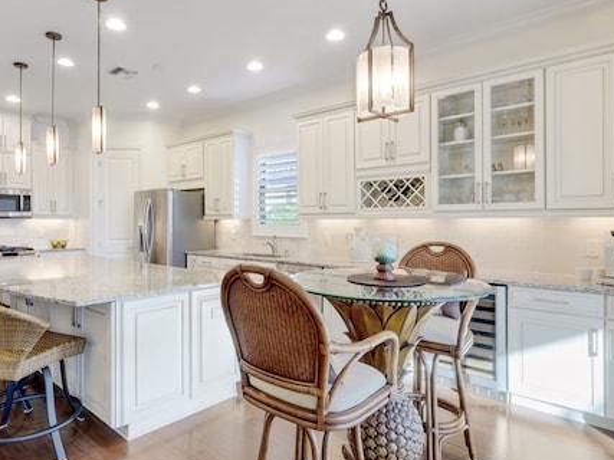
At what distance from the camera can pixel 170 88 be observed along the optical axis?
192 inches

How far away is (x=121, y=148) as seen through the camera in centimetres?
607

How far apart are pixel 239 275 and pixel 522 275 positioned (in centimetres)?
271

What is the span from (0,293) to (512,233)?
4187 millimetres

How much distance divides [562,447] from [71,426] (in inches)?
116

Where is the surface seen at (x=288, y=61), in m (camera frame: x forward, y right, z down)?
(4.18, -0.20, -1.65)

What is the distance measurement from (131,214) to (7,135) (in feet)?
6.39

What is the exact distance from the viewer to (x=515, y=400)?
3198 mm

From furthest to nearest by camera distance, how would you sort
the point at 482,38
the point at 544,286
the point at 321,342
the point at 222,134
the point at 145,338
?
the point at 222,134
the point at 482,38
the point at 544,286
the point at 145,338
the point at 321,342

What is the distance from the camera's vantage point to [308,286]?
1858mm

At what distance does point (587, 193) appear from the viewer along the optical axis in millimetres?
3081

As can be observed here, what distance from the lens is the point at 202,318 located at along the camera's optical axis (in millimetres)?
2861

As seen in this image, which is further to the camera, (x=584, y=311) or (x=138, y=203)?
(x=138, y=203)

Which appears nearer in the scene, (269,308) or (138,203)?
(269,308)

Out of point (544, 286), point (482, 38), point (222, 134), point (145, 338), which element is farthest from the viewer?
point (222, 134)

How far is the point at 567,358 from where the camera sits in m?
2.95

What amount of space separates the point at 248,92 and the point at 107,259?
2.56 meters

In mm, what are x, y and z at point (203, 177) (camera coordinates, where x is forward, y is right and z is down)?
(5730, -1424, -716)

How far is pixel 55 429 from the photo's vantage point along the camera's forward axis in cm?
221

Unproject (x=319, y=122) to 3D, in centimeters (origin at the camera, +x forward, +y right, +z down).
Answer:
(447, 12, -111)

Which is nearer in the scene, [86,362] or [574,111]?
[86,362]

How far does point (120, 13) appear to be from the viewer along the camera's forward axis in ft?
10.1

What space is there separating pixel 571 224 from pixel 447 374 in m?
1.45
